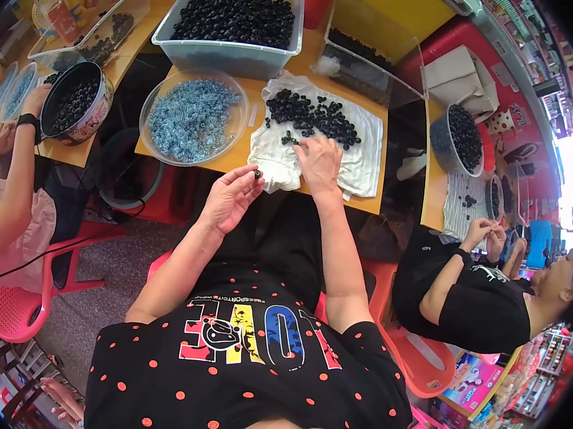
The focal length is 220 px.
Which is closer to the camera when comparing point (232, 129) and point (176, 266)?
point (176, 266)

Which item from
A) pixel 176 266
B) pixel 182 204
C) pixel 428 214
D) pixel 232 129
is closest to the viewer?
pixel 176 266

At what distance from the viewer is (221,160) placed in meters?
0.434

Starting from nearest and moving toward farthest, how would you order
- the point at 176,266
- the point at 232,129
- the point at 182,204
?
the point at 176,266, the point at 232,129, the point at 182,204

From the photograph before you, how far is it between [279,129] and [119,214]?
0.832m

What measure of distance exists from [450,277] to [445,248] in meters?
0.210

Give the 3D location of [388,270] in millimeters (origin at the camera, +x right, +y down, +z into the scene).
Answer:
(424, 232, 830)

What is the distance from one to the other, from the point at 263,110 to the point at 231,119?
75mm

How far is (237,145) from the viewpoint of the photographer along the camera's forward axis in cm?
44.0

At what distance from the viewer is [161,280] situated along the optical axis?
320mm

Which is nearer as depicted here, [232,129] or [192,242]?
[192,242]

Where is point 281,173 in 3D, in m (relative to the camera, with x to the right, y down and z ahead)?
(-0.010, -0.087, 0.462)

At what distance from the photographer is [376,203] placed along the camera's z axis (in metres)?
0.527

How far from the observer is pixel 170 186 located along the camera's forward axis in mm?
610

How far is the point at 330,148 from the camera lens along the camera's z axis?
414 millimetres

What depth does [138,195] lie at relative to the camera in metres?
0.563

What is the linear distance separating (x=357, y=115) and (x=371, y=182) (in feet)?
0.601

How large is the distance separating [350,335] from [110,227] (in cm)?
104.1

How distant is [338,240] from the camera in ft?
1.292

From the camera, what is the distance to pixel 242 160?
44.4 centimetres

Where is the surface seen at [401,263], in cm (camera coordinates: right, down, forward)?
(41.4, 17.7, 69.9)

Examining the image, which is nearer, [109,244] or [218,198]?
[218,198]

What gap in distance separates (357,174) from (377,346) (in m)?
0.386
